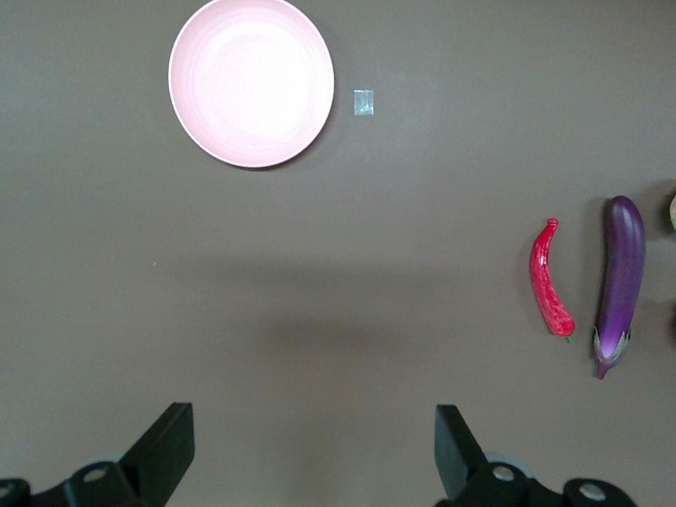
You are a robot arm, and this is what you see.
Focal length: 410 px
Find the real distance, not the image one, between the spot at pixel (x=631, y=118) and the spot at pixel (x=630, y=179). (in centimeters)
7.5
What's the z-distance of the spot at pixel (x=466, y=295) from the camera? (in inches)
21.9
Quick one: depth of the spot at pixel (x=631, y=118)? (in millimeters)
510
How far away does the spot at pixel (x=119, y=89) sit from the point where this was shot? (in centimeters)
51.0
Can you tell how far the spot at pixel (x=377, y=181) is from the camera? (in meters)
0.527
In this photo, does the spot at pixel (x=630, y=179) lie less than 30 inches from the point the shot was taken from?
yes
